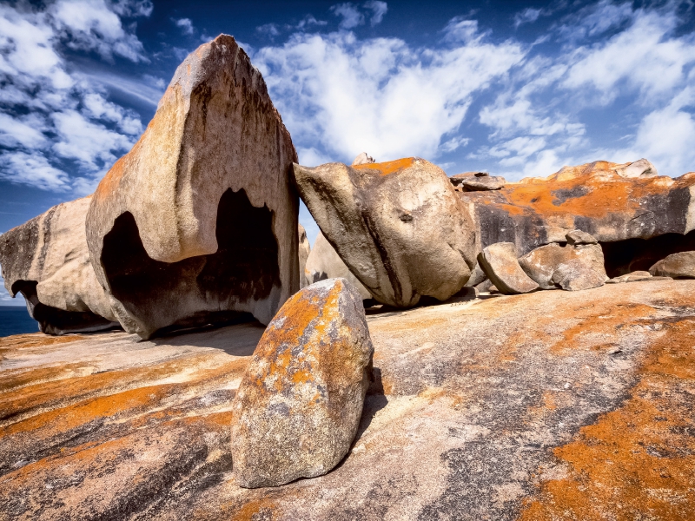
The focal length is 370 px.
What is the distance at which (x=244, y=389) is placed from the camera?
2.16m

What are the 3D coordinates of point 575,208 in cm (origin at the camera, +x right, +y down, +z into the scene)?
(544, -123, 874)

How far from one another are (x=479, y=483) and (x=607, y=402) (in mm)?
1104

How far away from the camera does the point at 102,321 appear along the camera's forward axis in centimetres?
827

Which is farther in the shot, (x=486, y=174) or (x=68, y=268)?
(x=486, y=174)

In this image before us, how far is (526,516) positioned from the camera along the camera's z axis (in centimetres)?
143

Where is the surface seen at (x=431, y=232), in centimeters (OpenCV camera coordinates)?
(131, -44, 574)

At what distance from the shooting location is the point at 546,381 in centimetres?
255

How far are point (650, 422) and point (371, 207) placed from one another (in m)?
4.39

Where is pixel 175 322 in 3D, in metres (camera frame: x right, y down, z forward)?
(-3.08, 1.11, 6.57)

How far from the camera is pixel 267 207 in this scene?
577 centimetres

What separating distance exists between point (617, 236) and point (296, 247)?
725 centimetres

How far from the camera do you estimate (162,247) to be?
12.6ft

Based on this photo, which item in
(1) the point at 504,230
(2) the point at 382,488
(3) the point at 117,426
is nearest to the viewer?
(2) the point at 382,488

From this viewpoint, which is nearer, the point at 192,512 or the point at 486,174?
the point at 192,512

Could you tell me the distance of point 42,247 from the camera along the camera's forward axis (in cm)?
770

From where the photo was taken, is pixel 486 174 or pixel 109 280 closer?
pixel 109 280

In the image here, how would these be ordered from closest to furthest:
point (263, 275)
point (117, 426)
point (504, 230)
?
1. point (117, 426)
2. point (263, 275)
3. point (504, 230)

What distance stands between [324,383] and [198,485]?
865 millimetres

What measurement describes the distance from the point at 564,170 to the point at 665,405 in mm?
13223

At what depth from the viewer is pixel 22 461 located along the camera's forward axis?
2.38 m

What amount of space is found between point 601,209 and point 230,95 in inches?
333

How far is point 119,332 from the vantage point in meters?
7.69
